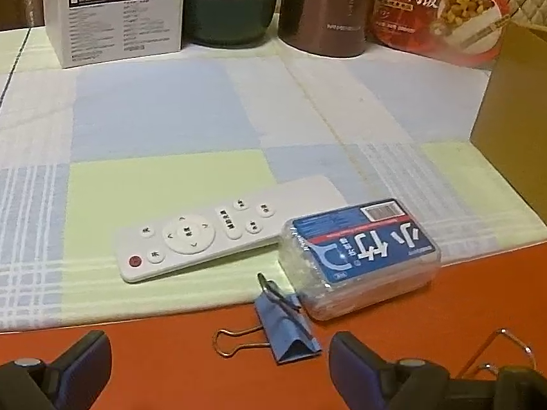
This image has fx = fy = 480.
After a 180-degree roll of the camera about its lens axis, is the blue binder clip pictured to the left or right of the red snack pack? Right.
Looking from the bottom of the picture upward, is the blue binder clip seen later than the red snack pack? No.
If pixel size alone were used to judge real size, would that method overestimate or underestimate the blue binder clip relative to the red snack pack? Overestimate.
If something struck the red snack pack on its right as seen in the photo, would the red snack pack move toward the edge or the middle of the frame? The middle.
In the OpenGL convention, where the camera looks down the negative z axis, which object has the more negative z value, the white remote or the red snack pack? The red snack pack.
